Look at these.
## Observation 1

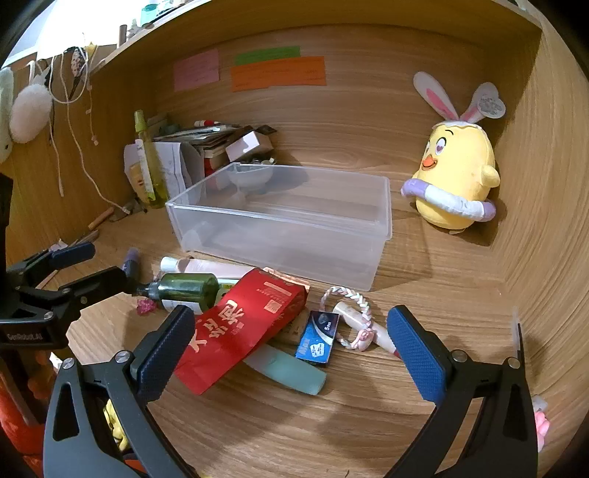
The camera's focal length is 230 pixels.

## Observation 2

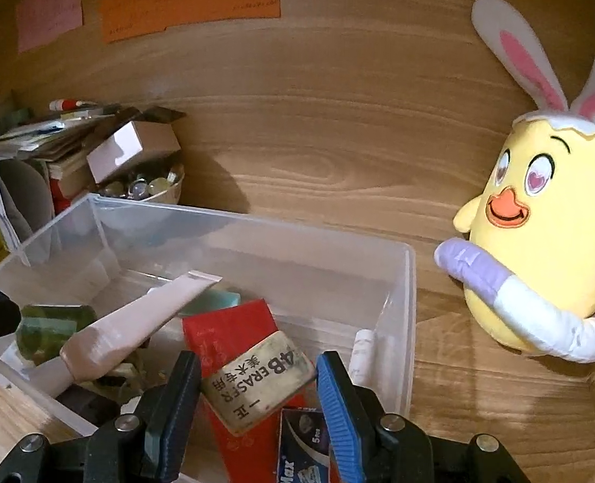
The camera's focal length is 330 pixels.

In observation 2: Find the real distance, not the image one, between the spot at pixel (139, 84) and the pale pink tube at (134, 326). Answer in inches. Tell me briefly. Roughly 10.8 inches in a straight line.
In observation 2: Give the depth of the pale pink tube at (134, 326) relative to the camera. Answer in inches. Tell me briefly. Around 7.0 inches.
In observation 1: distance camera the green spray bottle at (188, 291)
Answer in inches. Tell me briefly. 7.4 inches, roughly.
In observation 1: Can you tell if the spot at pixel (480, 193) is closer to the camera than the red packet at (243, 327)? No.
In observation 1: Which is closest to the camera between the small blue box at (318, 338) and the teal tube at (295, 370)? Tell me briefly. The teal tube is closest.
